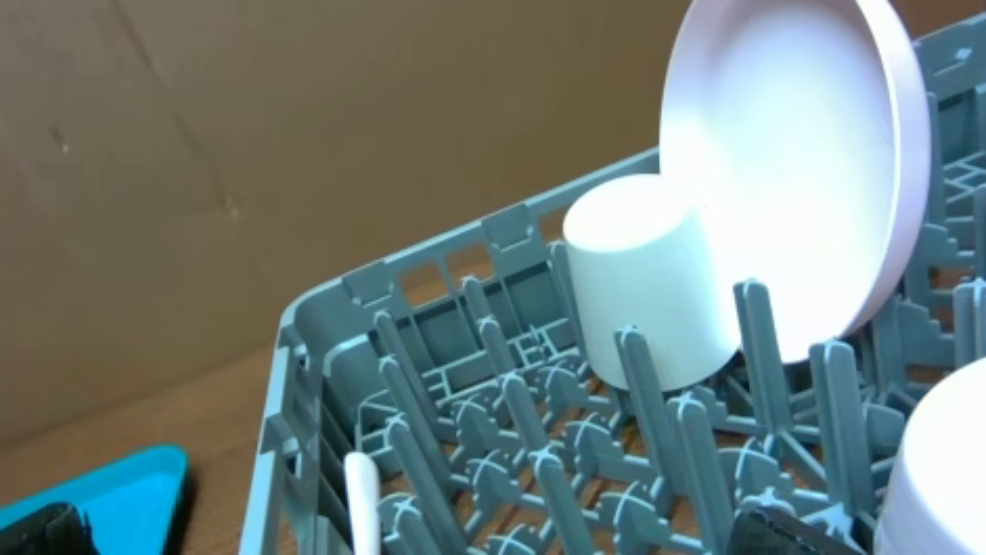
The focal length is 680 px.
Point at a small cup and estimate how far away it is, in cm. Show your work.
Pixel: (650, 285)
Edge pixels: (630, 177), (673, 389)
Span in the image = √((673 - 630)² + (389 - 177)²) = 216 px
True span ≈ 10.0 cm
Depth = focal length × true span / span in the image = 680 × 10.0 / 216 = 31.5 cm
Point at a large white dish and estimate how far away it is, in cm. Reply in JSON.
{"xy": [794, 103], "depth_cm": 30.2}
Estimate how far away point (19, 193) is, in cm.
57.1
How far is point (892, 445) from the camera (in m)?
0.264
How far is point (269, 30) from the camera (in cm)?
52.6
